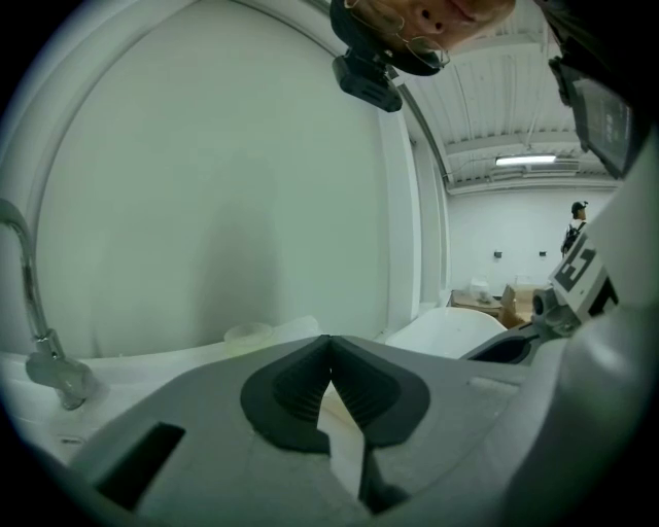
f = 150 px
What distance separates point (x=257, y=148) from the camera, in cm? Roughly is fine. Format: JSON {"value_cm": 39}
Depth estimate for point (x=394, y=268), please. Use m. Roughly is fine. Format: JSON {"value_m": 1.05}
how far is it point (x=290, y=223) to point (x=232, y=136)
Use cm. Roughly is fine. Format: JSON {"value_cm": 33}
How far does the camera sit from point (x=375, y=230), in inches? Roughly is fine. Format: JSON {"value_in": 35}
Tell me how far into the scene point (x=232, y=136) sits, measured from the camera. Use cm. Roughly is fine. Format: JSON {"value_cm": 33}
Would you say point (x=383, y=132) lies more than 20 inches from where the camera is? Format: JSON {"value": true}
